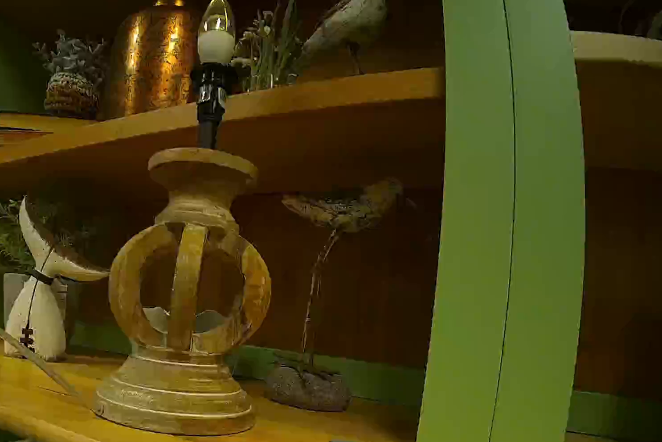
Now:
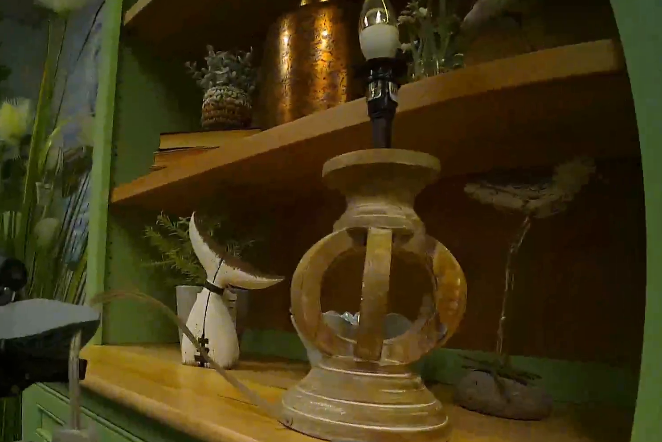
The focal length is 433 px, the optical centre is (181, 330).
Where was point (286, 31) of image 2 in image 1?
[136, 28]
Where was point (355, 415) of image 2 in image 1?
[164, 402]
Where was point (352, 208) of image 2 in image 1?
[173, 204]
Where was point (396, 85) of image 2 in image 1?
[227, 92]
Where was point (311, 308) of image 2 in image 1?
[127, 299]
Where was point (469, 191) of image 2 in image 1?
[287, 203]
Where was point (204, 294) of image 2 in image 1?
[31, 282]
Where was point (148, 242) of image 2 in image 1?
out of view
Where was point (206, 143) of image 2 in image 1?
[43, 127]
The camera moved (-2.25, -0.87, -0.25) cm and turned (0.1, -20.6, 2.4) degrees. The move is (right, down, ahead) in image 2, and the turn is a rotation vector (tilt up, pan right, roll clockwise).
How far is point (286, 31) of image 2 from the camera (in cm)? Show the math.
In image 1: (136, 28)
Lens distortion: too large to triangulate
Depth by eye ≈ 60.4 cm
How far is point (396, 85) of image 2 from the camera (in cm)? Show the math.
In image 1: (227, 92)
Lens distortion: too large to triangulate
Depth by eye ≈ 33.8 cm
